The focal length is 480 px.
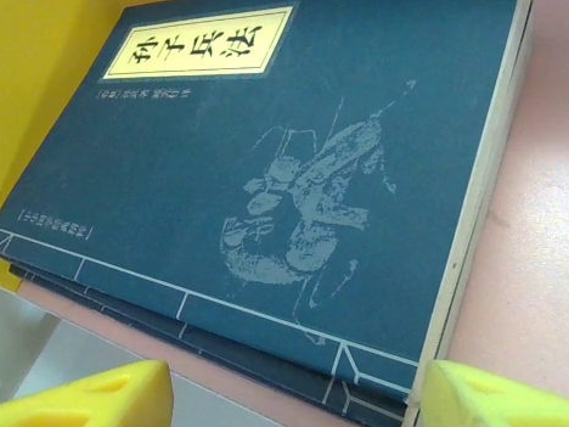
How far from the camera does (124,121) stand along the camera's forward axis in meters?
0.189

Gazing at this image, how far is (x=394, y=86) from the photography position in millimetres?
131

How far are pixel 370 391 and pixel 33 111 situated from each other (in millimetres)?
184

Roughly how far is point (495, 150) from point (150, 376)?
0.334 ft

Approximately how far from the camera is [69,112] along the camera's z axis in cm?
21.3

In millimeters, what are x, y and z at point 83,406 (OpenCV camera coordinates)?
(-30, 29, 72)

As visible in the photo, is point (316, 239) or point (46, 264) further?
point (46, 264)

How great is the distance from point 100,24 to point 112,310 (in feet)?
0.458

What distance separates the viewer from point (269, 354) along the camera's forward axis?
123 millimetres

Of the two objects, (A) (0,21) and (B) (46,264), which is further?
(A) (0,21)

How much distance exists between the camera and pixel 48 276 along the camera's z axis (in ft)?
0.607

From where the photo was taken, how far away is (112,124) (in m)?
0.192

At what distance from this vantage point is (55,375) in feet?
2.494

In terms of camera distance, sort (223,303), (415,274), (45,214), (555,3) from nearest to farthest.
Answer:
(415,274) < (223,303) < (555,3) < (45,214)

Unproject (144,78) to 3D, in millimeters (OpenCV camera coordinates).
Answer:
(-58, -56, 198)

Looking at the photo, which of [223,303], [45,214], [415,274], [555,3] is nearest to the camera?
[415,274]

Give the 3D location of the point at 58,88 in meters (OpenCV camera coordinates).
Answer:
(-0.102, -0.056, 0.215)

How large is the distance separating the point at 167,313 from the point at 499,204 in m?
0.099

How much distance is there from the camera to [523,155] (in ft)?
0.456

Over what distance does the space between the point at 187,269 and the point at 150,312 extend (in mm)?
26

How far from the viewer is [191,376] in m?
0.152

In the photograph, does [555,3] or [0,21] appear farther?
[0,21]

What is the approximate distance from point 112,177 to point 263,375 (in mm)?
94
